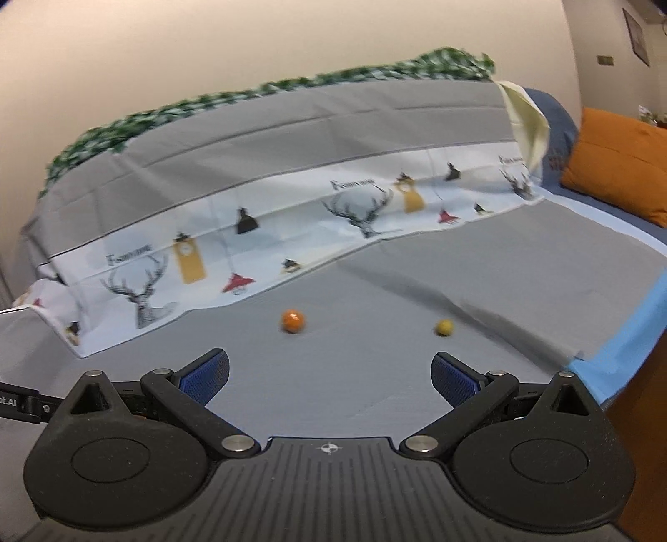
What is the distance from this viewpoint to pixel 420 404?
0.359m

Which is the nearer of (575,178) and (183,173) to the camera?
(183,173)

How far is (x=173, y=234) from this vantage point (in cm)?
69.7

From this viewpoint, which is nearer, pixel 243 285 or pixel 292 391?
pixel 292 391

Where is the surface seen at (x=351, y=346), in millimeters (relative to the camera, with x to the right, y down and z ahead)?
(32, 105, 483)

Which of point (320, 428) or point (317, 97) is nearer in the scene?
point (320, 428)

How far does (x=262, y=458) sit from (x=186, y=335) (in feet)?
1.977

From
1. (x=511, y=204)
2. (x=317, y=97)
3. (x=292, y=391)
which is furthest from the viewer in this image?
(x=511, y=204)

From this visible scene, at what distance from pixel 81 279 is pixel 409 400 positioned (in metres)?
0.787

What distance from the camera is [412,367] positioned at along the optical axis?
0.419 metres

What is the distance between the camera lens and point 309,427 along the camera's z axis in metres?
0.359

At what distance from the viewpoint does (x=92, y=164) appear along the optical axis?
0.609m

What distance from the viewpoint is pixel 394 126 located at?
0.781 m

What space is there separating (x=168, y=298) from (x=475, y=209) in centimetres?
90.9

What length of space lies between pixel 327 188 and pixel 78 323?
729mm

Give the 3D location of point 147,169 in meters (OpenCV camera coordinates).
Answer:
(-0.454, -0.273, 0.646)

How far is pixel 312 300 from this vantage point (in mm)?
620

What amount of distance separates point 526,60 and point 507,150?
1.980 ft

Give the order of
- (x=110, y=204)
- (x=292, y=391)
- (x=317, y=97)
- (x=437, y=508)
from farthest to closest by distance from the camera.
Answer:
1. (x=317, y=97)
2. (x=110, y=204)
3. (x=292, y=391)
4. (x=437, y=508)

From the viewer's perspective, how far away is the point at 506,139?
0.883 meters

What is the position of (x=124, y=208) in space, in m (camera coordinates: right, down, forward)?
(-0.518, -0.179, 0.648)

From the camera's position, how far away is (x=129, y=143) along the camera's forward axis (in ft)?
2.073

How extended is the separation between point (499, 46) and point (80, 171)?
156.1cm
